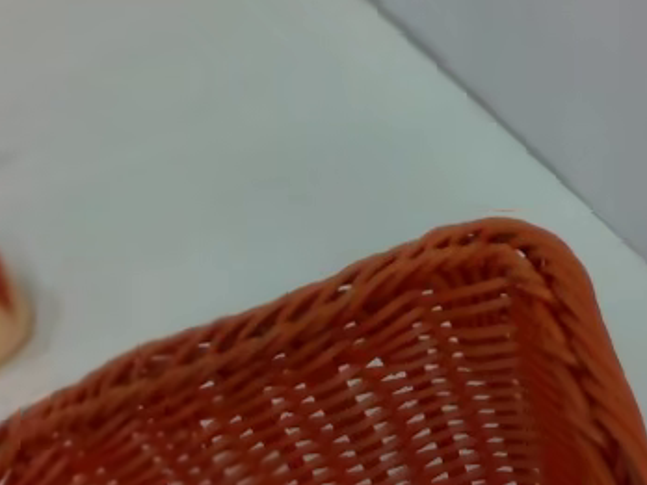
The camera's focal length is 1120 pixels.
Is the surface at (383,478) in excess of 65 cm from the lens? -> No.
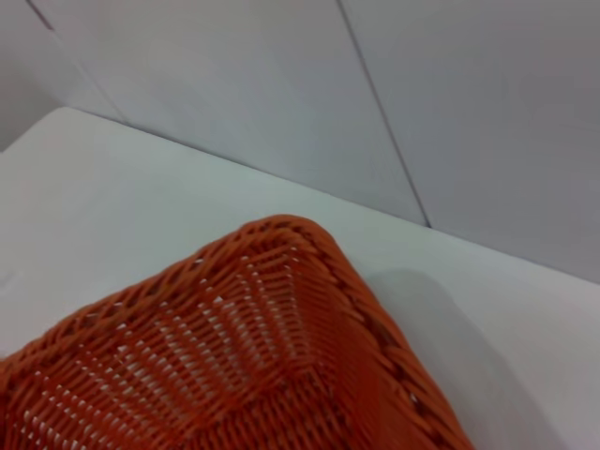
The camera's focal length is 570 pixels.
Is the basket seen at (273,355) in excess of 60 cm from the lens? -> No.
